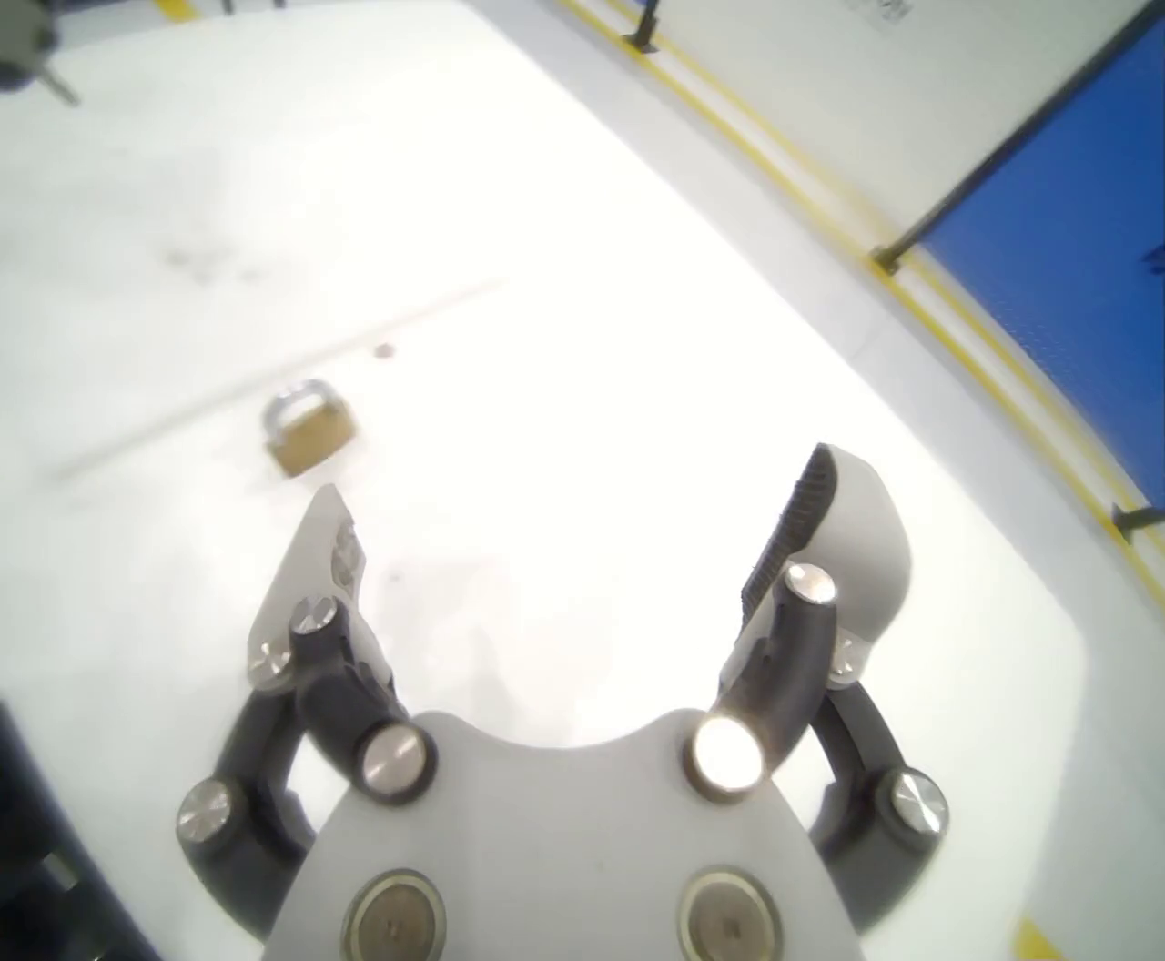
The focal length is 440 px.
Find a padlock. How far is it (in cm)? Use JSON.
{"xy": [308, 428], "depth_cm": 22.1}
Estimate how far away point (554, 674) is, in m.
0.24
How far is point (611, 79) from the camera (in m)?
1.71
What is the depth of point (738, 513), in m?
0.32
